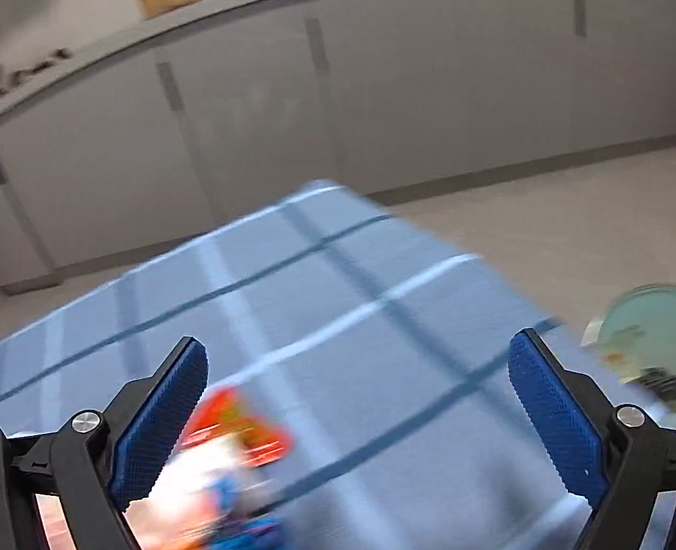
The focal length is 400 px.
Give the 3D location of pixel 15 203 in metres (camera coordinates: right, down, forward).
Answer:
(-1.220, -0.220, 1.140)

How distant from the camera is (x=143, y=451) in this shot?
73 mm

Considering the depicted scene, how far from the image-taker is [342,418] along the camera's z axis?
0.824 feet

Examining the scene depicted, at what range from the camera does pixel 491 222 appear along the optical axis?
3.769ft

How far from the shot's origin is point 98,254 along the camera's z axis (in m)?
1.315

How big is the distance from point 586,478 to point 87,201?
1.459 meters

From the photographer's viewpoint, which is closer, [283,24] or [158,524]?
[158,524]

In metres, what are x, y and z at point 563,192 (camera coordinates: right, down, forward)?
(0.750, -0.259, 1.170)

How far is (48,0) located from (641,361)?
2.231 m

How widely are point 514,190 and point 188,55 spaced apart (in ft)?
3.605

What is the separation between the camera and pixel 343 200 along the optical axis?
45.8 centimetres

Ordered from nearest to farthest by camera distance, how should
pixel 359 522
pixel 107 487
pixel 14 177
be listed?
pixel 107 487
pixel 359 522
pixel 14 177

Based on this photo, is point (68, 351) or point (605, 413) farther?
point (68, 351)

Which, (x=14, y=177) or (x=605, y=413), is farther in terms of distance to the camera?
(x=14, y=177)

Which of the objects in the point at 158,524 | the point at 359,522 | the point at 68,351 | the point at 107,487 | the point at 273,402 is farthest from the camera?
the point at 68,351

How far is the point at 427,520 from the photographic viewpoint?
0.188 meters

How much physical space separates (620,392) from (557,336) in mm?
64

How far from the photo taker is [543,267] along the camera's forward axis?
3.155 ft

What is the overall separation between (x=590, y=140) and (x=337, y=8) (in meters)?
0.983

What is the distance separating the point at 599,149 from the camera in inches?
46.95

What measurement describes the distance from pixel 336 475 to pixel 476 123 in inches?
45.24

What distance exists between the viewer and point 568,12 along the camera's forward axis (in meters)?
0.876

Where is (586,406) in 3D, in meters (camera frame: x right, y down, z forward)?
(0.053, 0.030, 0.073)
